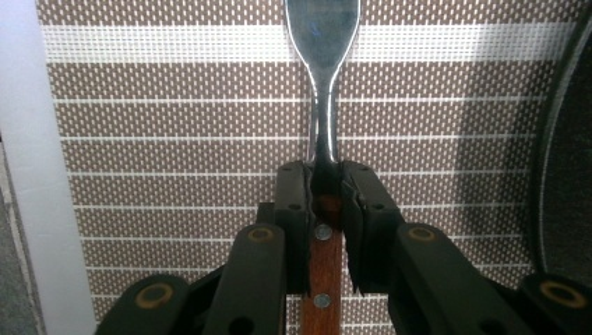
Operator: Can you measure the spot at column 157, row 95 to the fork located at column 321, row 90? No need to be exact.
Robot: It's about 2 inches.
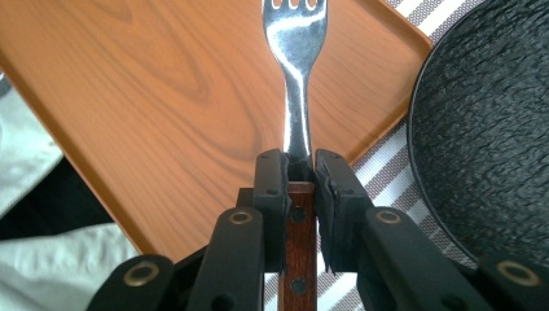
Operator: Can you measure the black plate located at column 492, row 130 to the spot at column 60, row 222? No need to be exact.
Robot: It's about 14 inches.
